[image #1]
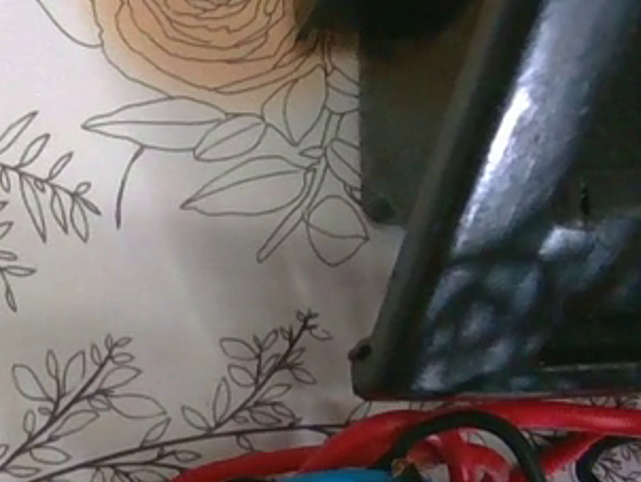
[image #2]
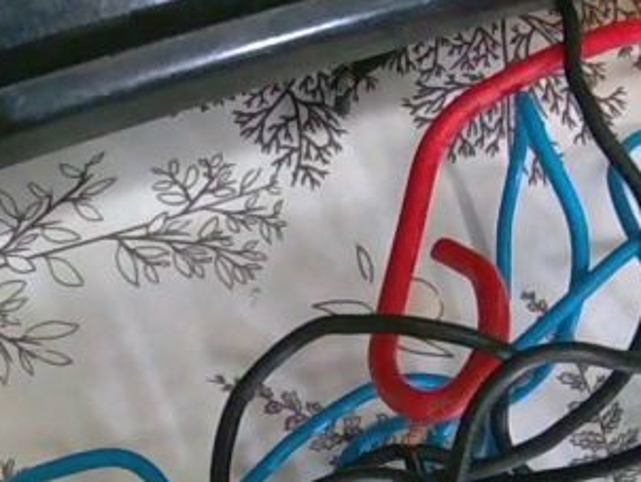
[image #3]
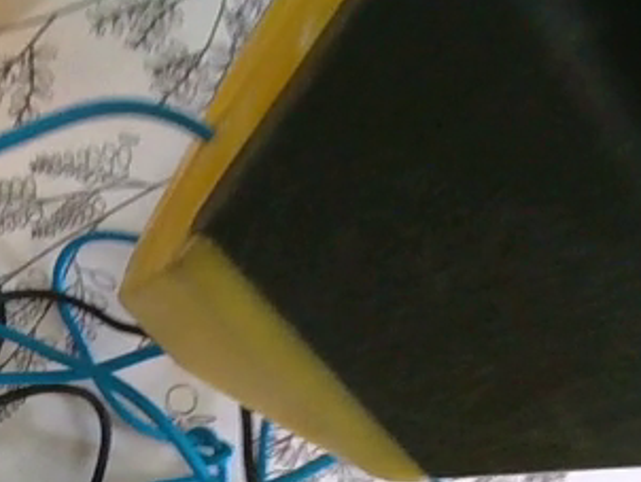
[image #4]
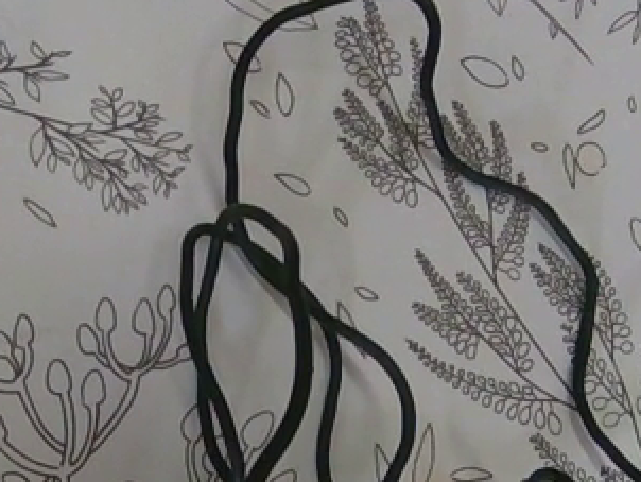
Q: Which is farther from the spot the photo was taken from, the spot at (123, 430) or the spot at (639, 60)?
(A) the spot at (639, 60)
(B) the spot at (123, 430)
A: A
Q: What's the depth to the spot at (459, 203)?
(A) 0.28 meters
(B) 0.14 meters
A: B
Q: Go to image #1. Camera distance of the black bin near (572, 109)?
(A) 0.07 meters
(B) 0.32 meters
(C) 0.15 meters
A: A
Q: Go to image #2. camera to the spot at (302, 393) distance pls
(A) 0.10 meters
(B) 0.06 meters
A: A
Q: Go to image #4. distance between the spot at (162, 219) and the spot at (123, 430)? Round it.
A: 0.03 meters
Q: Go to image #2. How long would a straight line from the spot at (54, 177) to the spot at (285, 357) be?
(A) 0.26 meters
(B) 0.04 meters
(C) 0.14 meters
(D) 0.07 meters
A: B
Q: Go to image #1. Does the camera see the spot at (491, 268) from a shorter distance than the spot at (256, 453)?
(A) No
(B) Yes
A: B
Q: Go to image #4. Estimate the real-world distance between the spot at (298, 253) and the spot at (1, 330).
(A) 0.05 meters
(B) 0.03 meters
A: A
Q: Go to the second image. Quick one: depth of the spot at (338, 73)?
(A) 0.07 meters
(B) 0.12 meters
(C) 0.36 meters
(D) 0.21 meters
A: B
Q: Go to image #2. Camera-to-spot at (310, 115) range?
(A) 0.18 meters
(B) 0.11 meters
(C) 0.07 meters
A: B
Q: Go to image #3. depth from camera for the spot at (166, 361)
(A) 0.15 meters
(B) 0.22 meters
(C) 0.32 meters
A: A
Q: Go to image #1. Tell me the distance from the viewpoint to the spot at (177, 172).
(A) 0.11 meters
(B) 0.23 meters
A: A
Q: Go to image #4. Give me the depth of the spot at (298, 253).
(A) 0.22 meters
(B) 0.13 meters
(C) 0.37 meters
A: B
